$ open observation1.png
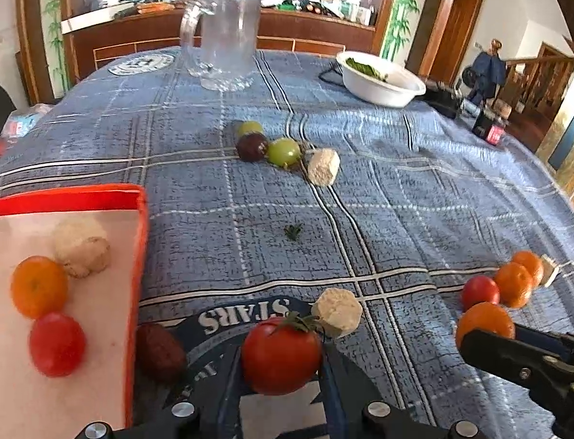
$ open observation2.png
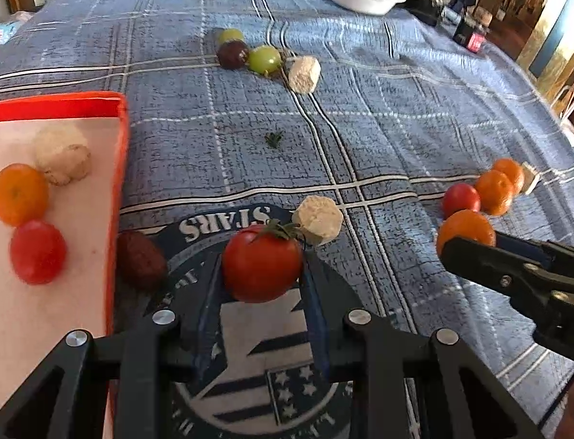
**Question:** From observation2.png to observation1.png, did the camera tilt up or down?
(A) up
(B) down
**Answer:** (A) up

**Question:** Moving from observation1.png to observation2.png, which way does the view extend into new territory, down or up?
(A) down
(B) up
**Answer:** (A) down

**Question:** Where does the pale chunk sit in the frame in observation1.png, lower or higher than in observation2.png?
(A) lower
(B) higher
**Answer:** (A) lower

